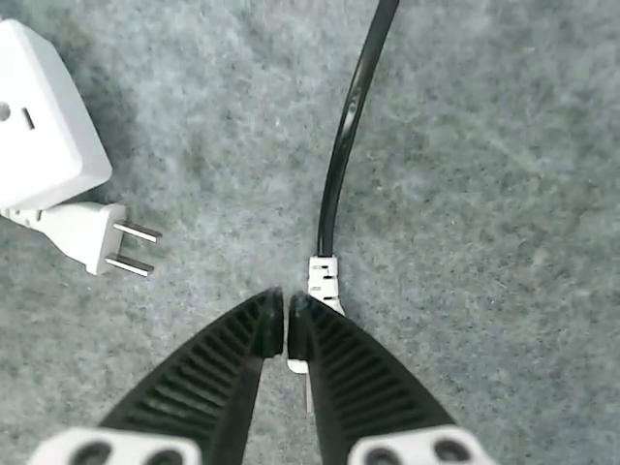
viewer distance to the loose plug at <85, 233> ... 14.0 centimetres
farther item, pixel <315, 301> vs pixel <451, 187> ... pixel <451, 187>
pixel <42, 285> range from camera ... 15.7 centimetres
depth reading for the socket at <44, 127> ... 12.3 centimetres
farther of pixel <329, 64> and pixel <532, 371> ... pixel <532, 371>
